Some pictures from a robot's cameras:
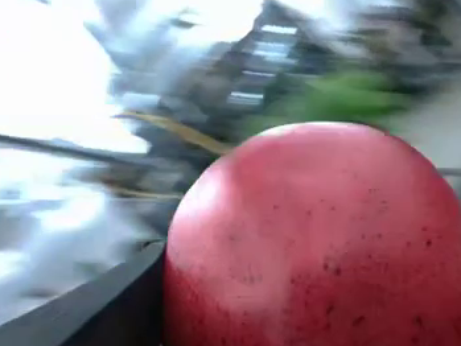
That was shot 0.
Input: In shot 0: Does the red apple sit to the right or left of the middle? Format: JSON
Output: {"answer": "right"}
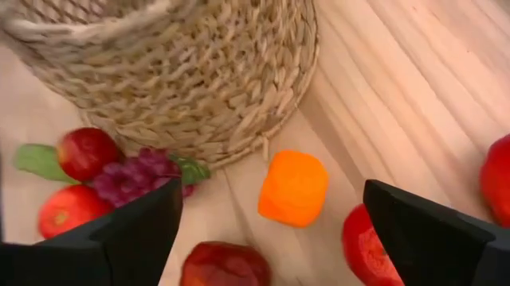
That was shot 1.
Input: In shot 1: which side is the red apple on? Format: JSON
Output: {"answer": "left"}
